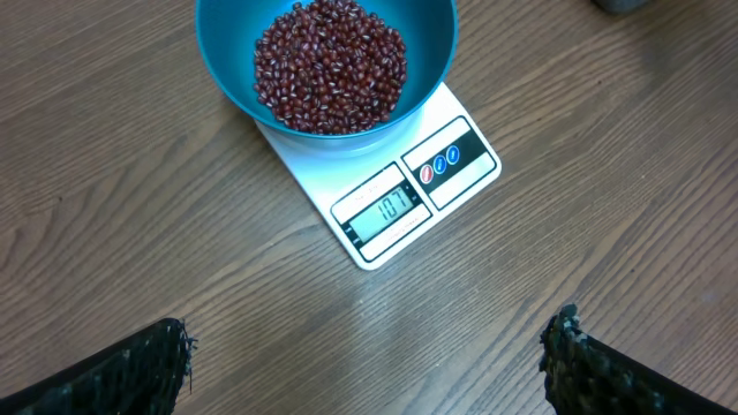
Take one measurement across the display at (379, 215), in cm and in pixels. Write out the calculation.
True size ~ 5.1 cm
Edge pixels: (356, 232), (407, 196)
Size in the image = sqrt((407 - 356)**2 + (232 - 196)**2) = 62 px
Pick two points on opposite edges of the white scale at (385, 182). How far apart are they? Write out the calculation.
True size ~ 15.0 cm
Edge pixels: (311, 199), (455, 97)
Size in the image = sqrt((455 - 311)**2 + (199 - 97)**2) = 176 px
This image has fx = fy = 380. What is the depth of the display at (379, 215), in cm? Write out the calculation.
Distance = focal length * true size / size in the image = 380 * 5.1 / 62 = 31.3 cm
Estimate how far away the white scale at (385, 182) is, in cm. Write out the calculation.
Distance = focal length * true size / size in the image = 380 * 15.0 / 176 = 32.4 cm
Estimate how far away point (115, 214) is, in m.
0.304
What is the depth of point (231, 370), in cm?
29.0
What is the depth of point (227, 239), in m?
0.307
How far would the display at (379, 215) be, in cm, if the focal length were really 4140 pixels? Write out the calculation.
Distance = focal length * true size / size in the image = 4140 * 5.1 / 62 = 340.5 cm
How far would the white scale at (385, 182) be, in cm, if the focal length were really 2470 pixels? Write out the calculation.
Distance = focal length * true size / size in the image = 2470 * 15.0 / 176 = 210.5 cm
